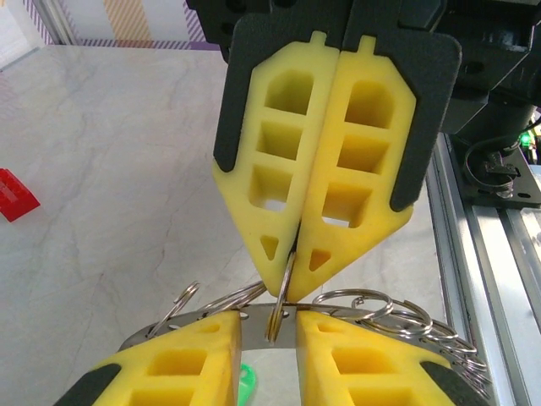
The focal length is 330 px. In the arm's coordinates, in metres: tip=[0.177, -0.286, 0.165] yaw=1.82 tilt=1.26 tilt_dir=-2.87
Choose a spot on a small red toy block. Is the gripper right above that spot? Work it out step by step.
Small red toy block: at (18, 200)
Where the gripper would land: (268, 329)
Offset right in the picture ≈ -0.259 m
Offset up in the picture ≈ 0.200 m
Picture right, in the arm's axes = (cos(yaw), sin(yaw)) = (cos(1.82), sin(1.82)) = (-0.247, 0.969)
Picture up, in the arm's axes = (-sin(yaw), cos(yaw)) = (-0.969, -0.247)
Move = offset right · picture right + offset up · picture up = -0.259 · (-0.247, 0.969) + 0.200 · (-0.969, -0.247) = (-0.130, -0.300) m
Target = tip + move = (0.177, -0.286) + (-0.130, -0.300) = (0.047, -0.586) m
Length of the move = √((-0.130)² + (-0.300)²) = 0.327 m
Lined up (within 0.02 m)? 0.327 ≥ 0.02, so no
